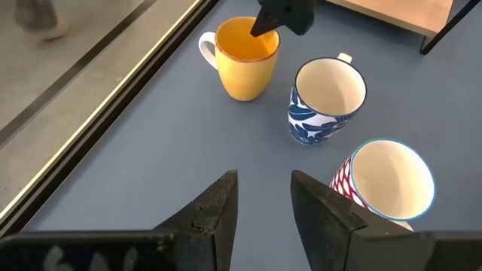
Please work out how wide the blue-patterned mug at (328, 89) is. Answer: 4.0 inches
